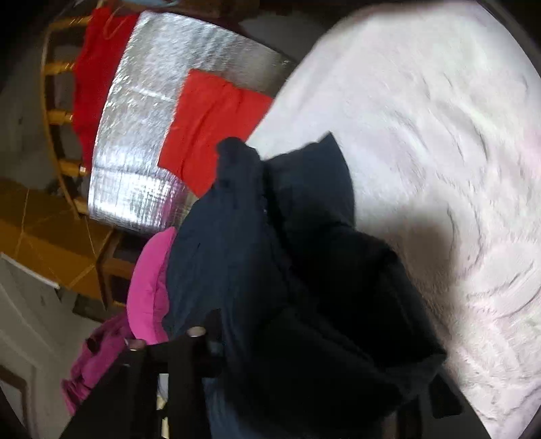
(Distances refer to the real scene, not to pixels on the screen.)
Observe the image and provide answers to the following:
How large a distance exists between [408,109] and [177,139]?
754 mm

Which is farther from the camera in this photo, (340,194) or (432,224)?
(340,194)

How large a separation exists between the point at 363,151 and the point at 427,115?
0.057 m

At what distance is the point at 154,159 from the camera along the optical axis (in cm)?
74.4

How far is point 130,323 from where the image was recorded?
21.34 inches

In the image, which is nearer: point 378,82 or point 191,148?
point 378,82

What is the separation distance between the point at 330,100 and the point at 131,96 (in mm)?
815

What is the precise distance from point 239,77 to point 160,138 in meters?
0.397

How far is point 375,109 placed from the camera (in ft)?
0.414

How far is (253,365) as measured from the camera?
0.228ft

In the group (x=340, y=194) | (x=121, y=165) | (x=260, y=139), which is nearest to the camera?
(x=340, y=194)

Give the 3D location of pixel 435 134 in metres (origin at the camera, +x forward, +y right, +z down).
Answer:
(0.081, 0.092, -0.059)

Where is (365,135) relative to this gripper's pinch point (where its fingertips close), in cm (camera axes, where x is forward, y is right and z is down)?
(0.4, 6.8, -11.3)

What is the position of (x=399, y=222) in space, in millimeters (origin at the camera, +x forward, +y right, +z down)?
(104, 73, -9)

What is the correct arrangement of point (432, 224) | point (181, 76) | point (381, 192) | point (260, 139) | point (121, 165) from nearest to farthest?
point (432, 224) → point (381, 192) → point (260, 139) → point (181, 76) → point (121, 165)

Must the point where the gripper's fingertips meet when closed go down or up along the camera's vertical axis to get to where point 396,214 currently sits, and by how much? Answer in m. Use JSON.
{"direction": "up", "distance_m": 0.050}

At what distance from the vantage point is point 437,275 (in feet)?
0.252

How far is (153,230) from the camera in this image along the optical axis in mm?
952

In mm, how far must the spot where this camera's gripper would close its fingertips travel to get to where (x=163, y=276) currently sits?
486

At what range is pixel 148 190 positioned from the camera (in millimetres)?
823

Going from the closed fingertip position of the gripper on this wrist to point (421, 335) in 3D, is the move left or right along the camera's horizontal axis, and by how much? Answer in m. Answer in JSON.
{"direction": "right", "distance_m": 0.062}

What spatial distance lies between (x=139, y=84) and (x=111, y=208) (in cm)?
60.2

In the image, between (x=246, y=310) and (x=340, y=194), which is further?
(x=340, y=194)

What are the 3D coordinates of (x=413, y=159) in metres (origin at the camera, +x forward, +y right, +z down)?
(0.095, 0.082, -0.046)

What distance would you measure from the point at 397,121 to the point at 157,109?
2.790 ft

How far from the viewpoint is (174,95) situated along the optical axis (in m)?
0.593

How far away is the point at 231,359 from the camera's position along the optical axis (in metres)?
0.075
